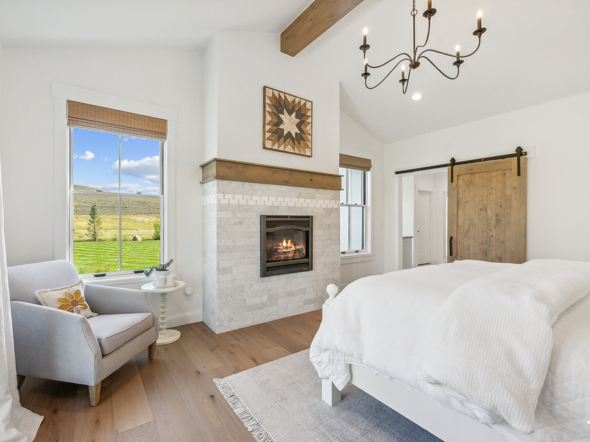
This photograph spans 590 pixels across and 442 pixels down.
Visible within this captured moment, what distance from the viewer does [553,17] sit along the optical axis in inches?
108

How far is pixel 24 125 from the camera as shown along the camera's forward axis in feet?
7.76

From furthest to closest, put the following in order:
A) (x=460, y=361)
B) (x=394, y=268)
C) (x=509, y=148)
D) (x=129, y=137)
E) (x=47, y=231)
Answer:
1. (x=394, y=268)
2. (x=509, y=148)
3. (x=129, y=137)
4. (x=47, y=231)
5. (x=460, y=361)

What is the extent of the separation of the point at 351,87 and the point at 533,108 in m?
2.23

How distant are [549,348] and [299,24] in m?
3.30

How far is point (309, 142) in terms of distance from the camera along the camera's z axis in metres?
3.65

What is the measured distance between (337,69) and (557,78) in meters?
2.41

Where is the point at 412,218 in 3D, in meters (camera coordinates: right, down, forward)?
(2.82, -0.06, 7.21)

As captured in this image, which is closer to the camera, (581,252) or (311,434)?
(311,434)

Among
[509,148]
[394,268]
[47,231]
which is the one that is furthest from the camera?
[394,268]

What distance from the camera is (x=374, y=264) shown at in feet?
16.8

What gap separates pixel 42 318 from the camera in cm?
176

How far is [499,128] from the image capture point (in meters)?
4.02

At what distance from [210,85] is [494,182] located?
150 inches

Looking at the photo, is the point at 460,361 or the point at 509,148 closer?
the point at 460,361

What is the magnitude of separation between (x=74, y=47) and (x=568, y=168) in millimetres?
5269

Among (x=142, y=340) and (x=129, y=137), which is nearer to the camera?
(x=142, y=340)

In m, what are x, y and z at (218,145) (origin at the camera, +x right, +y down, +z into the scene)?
(-0.78, -0.76, 2.96)

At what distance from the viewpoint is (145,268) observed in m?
3.03

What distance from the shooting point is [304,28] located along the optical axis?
3.02m

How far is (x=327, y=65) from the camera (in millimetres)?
3790

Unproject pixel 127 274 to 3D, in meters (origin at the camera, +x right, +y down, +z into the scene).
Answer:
(-1.70, 0.54, 2.92)

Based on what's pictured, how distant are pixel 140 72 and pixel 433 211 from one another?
7.14 meters
